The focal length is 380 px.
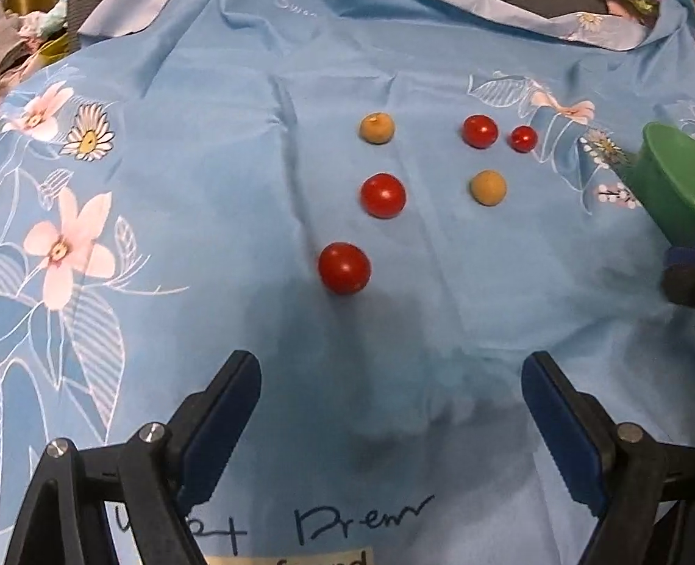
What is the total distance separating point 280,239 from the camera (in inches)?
7.54

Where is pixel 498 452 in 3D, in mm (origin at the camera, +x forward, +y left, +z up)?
(138, -61, -73)

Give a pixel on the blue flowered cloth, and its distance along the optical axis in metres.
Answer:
(211, 149), 0.234 metres

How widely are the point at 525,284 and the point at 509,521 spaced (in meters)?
0.15

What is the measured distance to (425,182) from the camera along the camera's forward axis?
26.3cm

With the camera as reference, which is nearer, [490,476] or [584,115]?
[490,476]

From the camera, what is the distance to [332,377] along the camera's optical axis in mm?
171

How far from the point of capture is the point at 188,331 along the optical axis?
177 mm

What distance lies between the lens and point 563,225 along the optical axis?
0.26m

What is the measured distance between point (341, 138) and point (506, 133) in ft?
0.54

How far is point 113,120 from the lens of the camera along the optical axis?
0.785 feet

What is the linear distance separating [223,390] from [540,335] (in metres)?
0.18

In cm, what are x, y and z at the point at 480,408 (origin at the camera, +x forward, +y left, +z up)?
(14.3, -5.4, -5.3)

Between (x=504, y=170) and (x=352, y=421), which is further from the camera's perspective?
(x=504, y=170)

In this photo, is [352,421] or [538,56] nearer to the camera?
[352,421]

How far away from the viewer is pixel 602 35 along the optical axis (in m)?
0.47

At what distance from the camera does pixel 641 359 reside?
181 mm

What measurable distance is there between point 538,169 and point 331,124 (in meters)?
0.19
